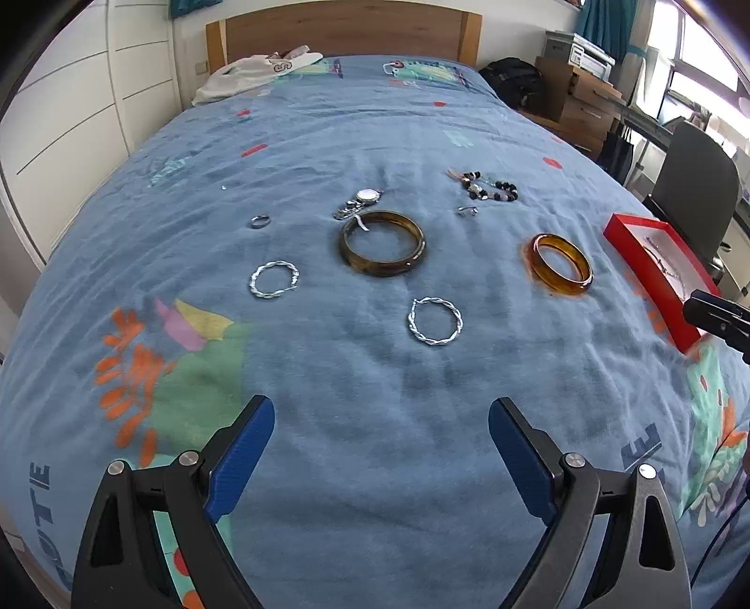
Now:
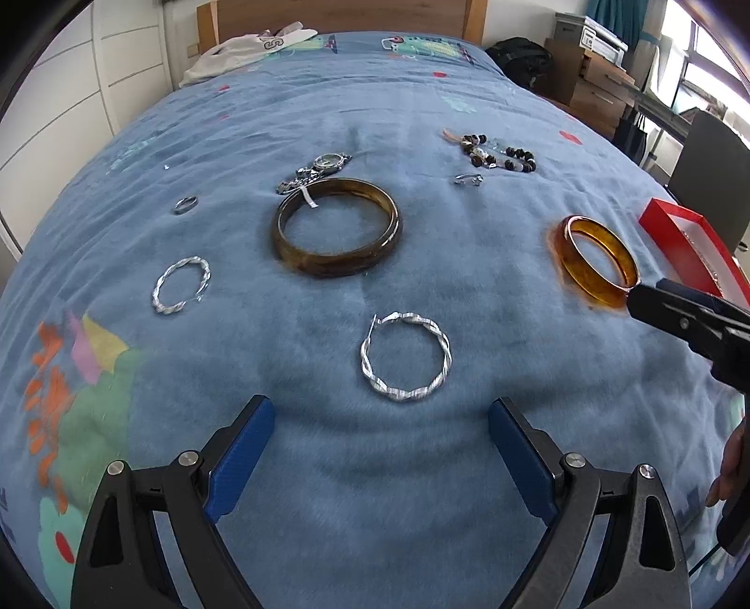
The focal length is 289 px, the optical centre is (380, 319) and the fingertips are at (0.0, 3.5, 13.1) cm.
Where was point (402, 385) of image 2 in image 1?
[434, 337]
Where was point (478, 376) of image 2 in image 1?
[477, 331]
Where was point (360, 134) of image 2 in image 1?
[387, 173]
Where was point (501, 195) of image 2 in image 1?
[491, 222]
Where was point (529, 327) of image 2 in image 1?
[508, 305]
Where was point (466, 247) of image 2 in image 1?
[467, 258]
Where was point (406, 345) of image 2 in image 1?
[435, 315]
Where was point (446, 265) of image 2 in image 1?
[455, 269]
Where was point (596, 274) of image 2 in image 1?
[555, 274]
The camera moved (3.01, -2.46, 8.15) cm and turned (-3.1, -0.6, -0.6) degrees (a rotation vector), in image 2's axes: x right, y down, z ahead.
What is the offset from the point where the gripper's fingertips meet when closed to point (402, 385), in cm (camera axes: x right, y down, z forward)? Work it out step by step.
Same point in image 1: (434, 337)
Lens distortion: small
Corrected for the turn = (434, 337) rotated by (3.1, 0.6, 0.6) degrees = (437, 322)
Parallax in y = 322 - 385 = -63 px
Pixels from centre = 322 - 319 = 3 px
Depth = (focal length * move down - pixels from centre * move ahead) / parallax = (289 * (-2.46) - 3 * 8.15) / (-63) = (-710.94 - 24.45) / (-63) = -735.39 / (-63) = 11.7 cm
Right of the camera = (x - centre x) * depth / focal length = (402 - 380) * 11.7 / 289 = 0.9 cm
Down from the camera = (y - centre y) * depth / focal length = (385 - 319) * 11.7 / 289 = 2.7 cm
Offset = (right, down, depth) - fingertips = (0.9, 2.7, 11.7) - (0.0, 3.5, 13.1) = (0.9, -0.8, -1.4) cm
Would the fingertips close on that exact spot? maybe
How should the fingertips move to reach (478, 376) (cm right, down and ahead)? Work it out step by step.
Same point in image 1: (477, 331)
Lens distortion: small
Corrected for the turn = (477, 331) rotated by (3.1, 0.6, 0.6) degrees = (480, 316)
Parallax in y = 316 - 376 = -60 px
Pixels from centre = 316 - 319 = -3 px
Depth = (focal length * move down - pixels from centre * move ahead) / parallax = (289 * (-2.46) - (-3) * 8.15) / (-60) = (-710.94 - (-24.45)) / (-60) = -686.49 / (-60) = 11.4 cm
Right of the camera ≈ 4.1 cm
Down from the camera ≈ 2.4 cm
Offset = (right, down, depth) - fingertips = (4.1, 2.4, 11.4) - (0.0, 3.5, 13.1) = (4.1, -1.1, -1.7) cm
Would the fingertips close on that exact spot? maybe
